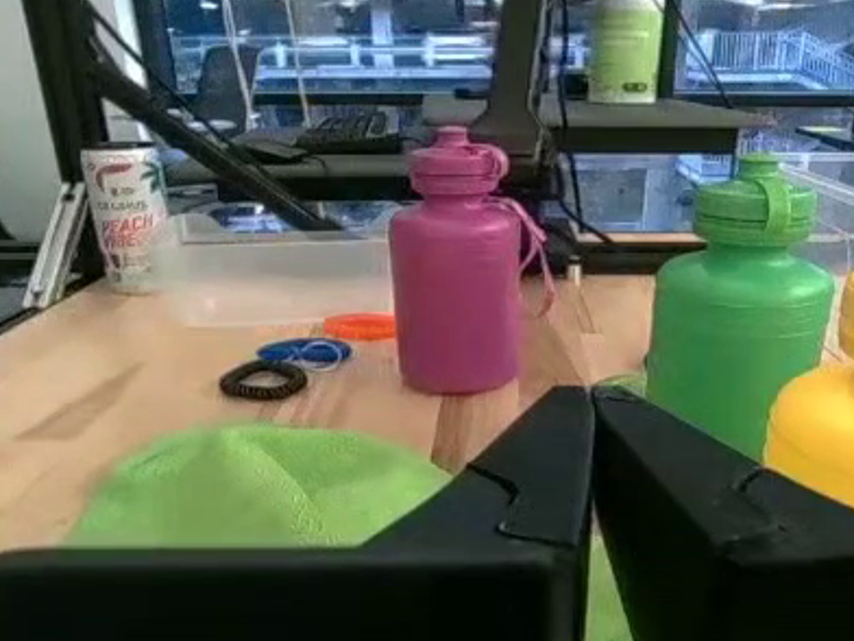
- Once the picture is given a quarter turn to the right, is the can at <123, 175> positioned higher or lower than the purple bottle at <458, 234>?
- higher
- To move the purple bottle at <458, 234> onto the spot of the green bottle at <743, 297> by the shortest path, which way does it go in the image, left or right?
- right
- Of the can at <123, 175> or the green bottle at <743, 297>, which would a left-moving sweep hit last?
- the can
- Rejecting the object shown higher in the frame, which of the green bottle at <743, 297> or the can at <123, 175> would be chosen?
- the green bottle
